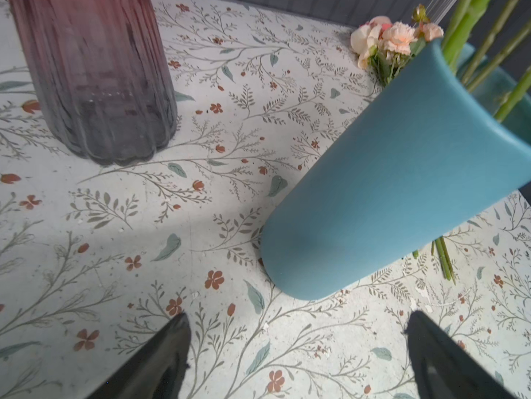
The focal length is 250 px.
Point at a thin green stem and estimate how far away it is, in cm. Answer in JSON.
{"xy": [515, 99], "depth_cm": 11.3}
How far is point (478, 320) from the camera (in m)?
0.322
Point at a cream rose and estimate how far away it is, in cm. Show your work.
Location: (397, 38)
Endpoints: (383, 32), (411, 42)
Apparent size = sqrt((411 - 383)^2 + (42 - 32)^2) = 30 px
True size: about 5.7 cm
Distance from the camera = focal length * true size / apparent size = 250 * 5.7 / 30 = 47.5 cm
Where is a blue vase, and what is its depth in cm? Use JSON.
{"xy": [423, 161], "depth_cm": 10.0}
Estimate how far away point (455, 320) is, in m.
0.307
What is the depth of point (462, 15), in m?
0.093
